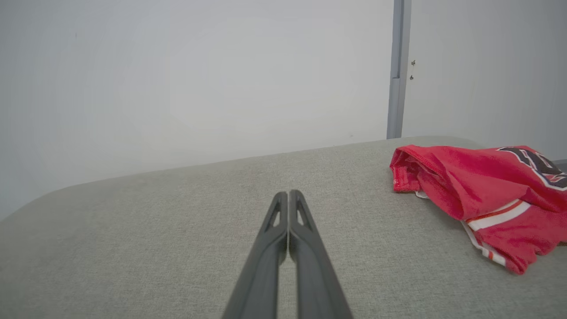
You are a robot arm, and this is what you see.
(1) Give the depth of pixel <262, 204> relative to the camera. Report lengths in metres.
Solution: That's 0.316 m.
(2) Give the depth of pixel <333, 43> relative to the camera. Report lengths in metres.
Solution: That's 0.540 m.
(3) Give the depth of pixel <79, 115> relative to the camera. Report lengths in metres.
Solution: That's 0.614 m.
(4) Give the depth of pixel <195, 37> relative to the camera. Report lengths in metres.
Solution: That's 0.529 m.
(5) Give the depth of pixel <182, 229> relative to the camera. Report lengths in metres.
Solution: That's 0.296 m.
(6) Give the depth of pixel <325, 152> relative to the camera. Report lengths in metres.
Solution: That's 0.438 m.
